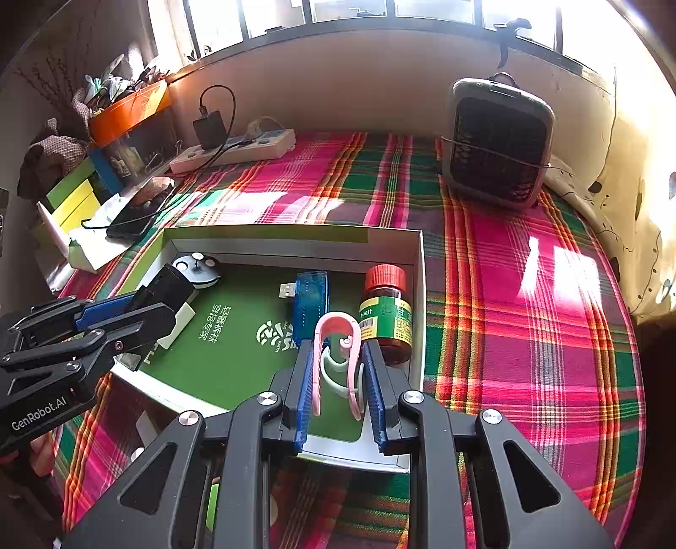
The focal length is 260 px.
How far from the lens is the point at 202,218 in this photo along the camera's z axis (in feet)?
0.91

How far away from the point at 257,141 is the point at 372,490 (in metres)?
0.46

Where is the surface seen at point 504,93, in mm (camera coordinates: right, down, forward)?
(156, -176, 154)

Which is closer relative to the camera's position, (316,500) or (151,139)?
(316,500)

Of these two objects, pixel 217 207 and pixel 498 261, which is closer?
pixel 498 261

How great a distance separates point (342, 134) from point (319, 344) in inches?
15.96

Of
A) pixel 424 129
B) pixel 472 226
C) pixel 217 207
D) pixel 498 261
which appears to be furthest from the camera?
pixel 424 129

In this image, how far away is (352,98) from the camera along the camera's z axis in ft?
1.21

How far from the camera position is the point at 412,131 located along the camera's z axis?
38.2 cm

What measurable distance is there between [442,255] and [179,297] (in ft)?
0.65

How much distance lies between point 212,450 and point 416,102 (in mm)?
480

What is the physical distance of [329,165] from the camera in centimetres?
32.7

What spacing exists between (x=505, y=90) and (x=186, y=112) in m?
0.66

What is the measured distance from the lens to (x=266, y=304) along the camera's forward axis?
0.624 ft

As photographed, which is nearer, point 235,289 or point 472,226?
point 235,289

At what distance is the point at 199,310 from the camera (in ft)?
0.63

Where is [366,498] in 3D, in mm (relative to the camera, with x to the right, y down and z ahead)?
(17, 116, 104)

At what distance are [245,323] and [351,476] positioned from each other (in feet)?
0.41

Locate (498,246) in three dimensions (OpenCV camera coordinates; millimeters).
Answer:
(151, -34, 206)

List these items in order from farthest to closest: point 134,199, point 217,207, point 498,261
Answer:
point 134,199 → point 217,207 → point 498,261

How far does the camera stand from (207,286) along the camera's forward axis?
7.74 inches

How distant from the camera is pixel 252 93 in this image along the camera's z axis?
399 millimetres

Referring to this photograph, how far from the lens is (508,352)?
0.14m
